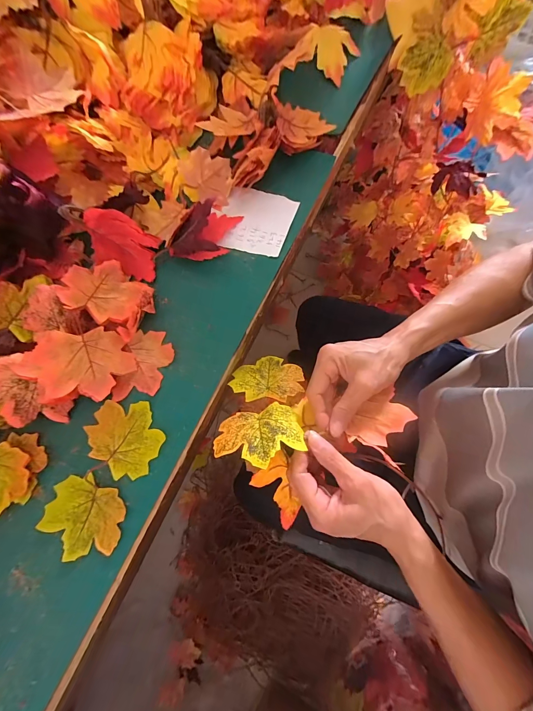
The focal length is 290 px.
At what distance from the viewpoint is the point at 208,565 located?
0.81 metres

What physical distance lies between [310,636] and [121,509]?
0.70 metres

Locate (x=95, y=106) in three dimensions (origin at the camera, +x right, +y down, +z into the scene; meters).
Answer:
(-0.241, -0.351, 0.442)

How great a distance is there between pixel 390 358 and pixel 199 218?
28.6 cm

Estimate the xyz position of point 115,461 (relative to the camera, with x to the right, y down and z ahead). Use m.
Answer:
(-0.173, 0.123, 0.343)

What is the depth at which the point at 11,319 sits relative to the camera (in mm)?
372

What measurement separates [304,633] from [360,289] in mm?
1001

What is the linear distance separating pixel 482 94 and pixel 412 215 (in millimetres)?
277

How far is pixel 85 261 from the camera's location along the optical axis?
1.339ft

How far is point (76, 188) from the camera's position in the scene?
415 millimetres

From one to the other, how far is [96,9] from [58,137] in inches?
7.48

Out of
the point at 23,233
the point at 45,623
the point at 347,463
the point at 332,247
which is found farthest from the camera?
the point at 332,247

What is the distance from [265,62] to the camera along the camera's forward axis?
17.17 inches

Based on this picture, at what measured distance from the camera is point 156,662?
0.79 meters

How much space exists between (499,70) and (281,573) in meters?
1.08

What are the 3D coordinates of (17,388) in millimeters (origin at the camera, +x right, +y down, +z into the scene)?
(-282, 39, 346)

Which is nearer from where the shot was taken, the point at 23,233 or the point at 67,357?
the point at 67,357

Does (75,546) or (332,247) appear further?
(332,247)

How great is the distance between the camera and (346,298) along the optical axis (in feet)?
3.24

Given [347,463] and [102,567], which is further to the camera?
[102,567]

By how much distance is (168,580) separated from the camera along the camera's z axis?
906 mm

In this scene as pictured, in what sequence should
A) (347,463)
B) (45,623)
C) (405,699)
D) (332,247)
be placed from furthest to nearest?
(332,247) → (405,699) → (45,623) → (347,463)

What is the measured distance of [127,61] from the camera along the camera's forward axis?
441mm
